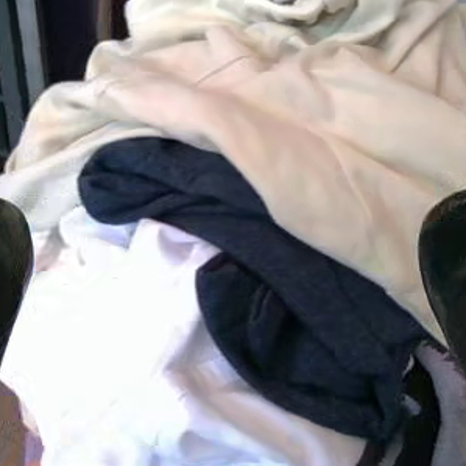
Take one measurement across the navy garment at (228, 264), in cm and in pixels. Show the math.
True size ≈ 15.5 cm
Opposite edges: (95, 155), (400, 406)
Size in the image = √((400 - 95)² + (406 - 155)²) = 395 px
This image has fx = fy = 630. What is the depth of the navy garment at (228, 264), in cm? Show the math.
Distance from the camera = focal length · true size / size in the image = 630 · 15.5 / 395 = 24.7 cm
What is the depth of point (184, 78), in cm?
29.6
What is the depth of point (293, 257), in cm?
24.1
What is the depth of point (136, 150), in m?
0.261
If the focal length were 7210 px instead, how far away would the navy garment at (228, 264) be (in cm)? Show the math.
Distance from the camera = focal length · true size / size in the image = 7210 · 15.5 / 395 = 282.9 cm
